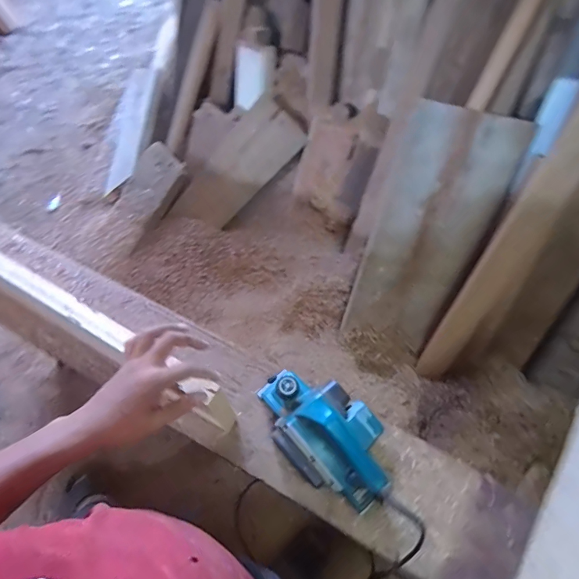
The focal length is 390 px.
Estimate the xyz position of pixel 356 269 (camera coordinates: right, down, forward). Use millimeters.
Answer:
(190, -57, 1136)

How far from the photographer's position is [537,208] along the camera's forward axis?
90.0 cm

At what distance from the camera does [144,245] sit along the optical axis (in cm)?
146.4

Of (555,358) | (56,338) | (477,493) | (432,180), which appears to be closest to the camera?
(477,493)

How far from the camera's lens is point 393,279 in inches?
43.67

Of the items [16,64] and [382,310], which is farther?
[16,64]

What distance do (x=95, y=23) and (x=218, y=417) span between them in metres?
2.526

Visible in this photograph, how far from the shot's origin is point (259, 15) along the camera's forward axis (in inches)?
45.82

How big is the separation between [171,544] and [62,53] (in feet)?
8.719

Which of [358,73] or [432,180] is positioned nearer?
[432,180]

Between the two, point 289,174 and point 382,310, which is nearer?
point 382,310

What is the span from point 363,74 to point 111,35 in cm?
195.0

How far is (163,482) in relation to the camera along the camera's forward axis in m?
1.291

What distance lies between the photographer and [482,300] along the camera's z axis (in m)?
1.068

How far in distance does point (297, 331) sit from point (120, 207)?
0.855 meters

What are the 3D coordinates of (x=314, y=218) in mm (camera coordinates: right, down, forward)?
(83, -238, 1317)

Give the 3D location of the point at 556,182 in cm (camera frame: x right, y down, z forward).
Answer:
(57.0, -22.8, 86.3)

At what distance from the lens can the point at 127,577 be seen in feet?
0.908

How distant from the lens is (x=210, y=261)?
56.57 inches

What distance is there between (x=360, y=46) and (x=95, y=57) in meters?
1.911

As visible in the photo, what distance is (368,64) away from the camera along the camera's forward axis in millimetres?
1064

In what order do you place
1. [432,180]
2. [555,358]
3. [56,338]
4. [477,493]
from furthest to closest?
[555,358] → [432,180] → [56,338] → [477,493]

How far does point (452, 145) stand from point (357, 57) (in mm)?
394
